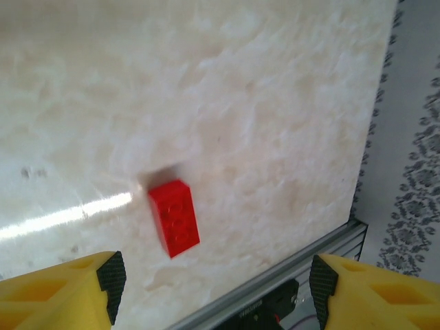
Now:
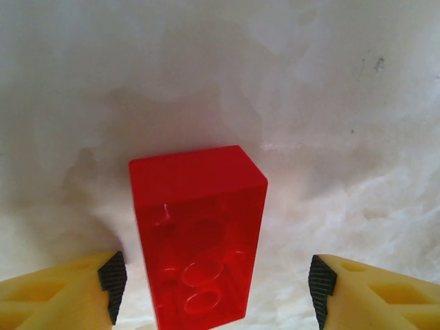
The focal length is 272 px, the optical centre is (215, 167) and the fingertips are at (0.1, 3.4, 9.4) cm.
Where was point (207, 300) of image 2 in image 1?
[182, 237]
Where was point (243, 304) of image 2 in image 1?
[197, 235]
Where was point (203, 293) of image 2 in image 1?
[180, 234]
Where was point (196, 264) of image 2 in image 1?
[174, 220]
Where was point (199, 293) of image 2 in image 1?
[179, 234]
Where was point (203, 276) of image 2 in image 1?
[178, 225]
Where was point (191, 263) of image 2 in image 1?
[174, 221]
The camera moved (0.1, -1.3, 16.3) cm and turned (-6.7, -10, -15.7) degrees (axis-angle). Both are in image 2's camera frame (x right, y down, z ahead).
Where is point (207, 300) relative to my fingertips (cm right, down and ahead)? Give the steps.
Match in image 1: (182, 237)
Lens distortion: small
Without the rotation = (182, 237) rotated by (6.7, 10, 15.7) degrees = (216, 199)
Disparity in y = 199 - 300 = -101 px
Pixels from centre = 199 - 167 = 32 px
Depth = (focal length * move down - pixels from centre * move ahead) / disparity = (272 * (-1.3) - 32 * 16.3) / (-101) = (-353.6 - 521.6) / (-101) = -875.2 / (-101) = 8.7 cm
Right of the camera = (x - centre x) * depth / focal length = (207 - 215) * 8.7 / 272 = -0.3 cm
Down from the camera = (y - centre y) * depth / focal length = (300 - 167) * 8.7 / 272 = 4.3 cm
From the fingertips = (right, down, depth) - fingertips = (-0.3, 4.3, 8.7) - (0.1, 3.4, 9.4) = (-0.4, 0.9, -0.7) cm
Would closing now pinch that exact spot? yes
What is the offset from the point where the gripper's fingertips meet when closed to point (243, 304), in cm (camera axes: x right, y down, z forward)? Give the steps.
Match in image 1: (197, 235)
Lens distortion: small
Without the rotation = (197, 235) rotated by (6.7, 10, 15.7) degrees = (231, 201)
Disparity in y = 201 - 304 = -103 px
Pixels from centre = 201 - 167 = 34 px
Depth = (focal length * move down - pixels from centre * move ahead) / disparity = (272 * (-1.3) - 34 * 16.3) / (-103) = (-353.6 - 554.2) / (-103) = -907.8 / (-103) = 8.8 cm
Right of the camera = (x - centre x) * depth / focal length = (243 - 215) * 8.8 / 272 = 0.9 cm
Down from the camera = (y - centre y) * depth / focal length = (304 - 167) * 8.8 / 272 = 4.4 cm
From the fingertips = (right, down, depth) - fingertips = (0.9, 4.4, 8.8) - (0.1, 3.4, 9.4) = (0.8, 1.0, -0.6) cm
Would closing now pinch that exact spot? yes
